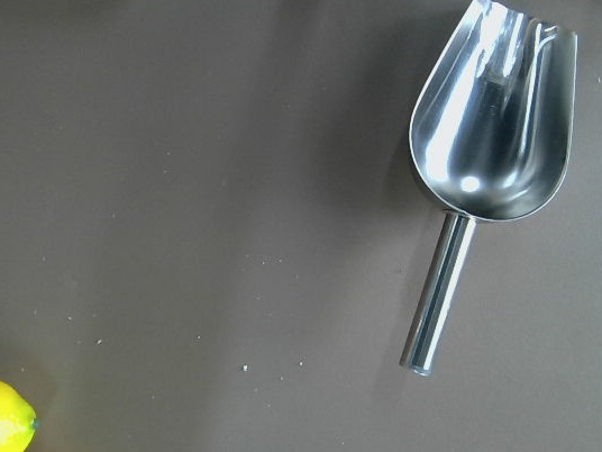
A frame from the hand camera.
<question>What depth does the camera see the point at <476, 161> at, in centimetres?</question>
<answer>~31.9 centimetres</answer>
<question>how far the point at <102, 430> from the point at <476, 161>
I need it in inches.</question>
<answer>~11.8 inches</answer>
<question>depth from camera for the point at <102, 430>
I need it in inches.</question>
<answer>~13.7 inches</answer>
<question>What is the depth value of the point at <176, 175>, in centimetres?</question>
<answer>~34.1 centimetres</answer>
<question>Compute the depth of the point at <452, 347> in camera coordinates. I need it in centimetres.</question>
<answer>~34.9 centimetres</answer>
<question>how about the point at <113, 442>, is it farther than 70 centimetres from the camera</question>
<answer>no</answer>
